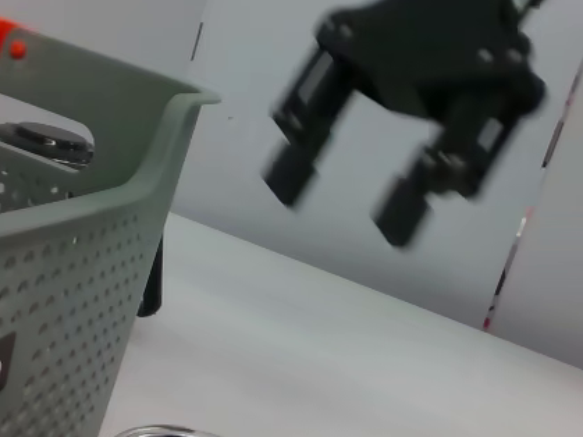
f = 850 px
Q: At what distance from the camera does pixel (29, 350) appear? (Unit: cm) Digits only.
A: 28.6
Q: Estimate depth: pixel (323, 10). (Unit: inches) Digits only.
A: 35.5
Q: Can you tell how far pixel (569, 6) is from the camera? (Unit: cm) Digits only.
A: 84.6
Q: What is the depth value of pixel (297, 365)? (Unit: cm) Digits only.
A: 61.7
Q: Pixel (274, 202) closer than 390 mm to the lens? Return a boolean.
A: False
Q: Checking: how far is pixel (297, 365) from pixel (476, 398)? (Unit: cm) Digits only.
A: 14.8
